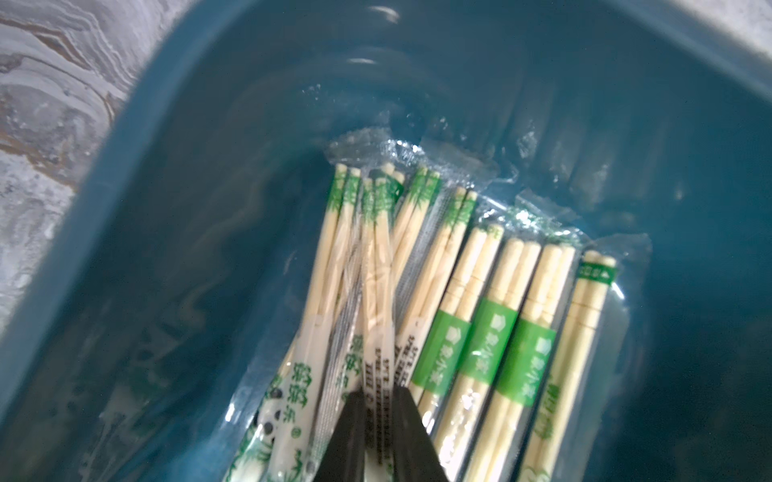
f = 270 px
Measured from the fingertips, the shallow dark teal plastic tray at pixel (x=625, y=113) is 101 mm away.
